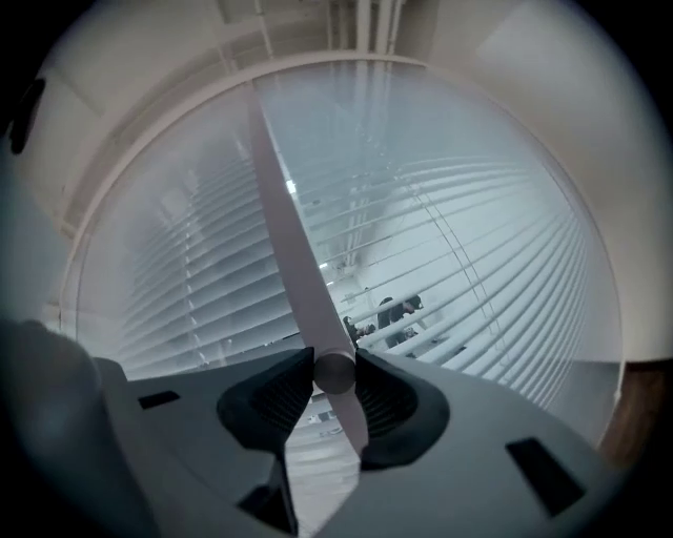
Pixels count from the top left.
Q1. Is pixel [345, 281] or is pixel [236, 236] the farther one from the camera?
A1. pixel [236, 236]

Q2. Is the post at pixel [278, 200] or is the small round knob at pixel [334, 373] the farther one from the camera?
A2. the post

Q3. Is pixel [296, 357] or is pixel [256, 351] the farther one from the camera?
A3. pixel [256, 351]

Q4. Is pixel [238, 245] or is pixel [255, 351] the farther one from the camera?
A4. pixel [238, 245]

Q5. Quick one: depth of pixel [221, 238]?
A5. 18.6 centimetres

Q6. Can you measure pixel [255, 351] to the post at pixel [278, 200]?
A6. 16.7 centimetres

